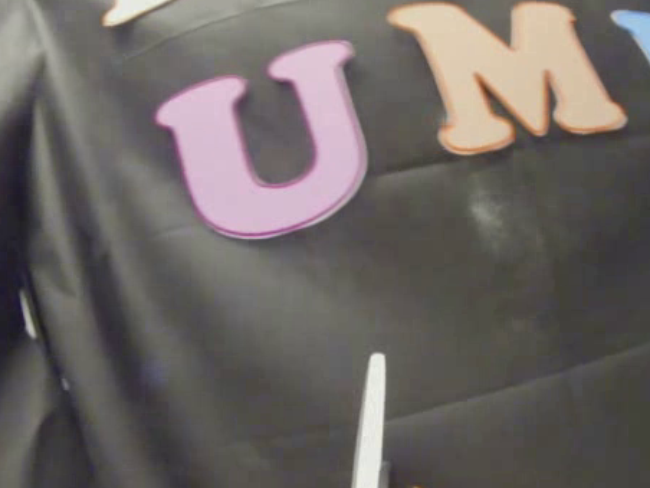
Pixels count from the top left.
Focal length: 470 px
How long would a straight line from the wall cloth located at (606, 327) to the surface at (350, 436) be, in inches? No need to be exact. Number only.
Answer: 18
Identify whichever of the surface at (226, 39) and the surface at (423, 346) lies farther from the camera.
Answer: surface at (226, 39)
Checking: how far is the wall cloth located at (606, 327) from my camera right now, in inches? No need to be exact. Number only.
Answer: 25
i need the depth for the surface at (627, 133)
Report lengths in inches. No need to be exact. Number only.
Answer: 27
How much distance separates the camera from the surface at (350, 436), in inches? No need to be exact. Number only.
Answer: 25
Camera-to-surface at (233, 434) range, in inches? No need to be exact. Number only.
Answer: 26
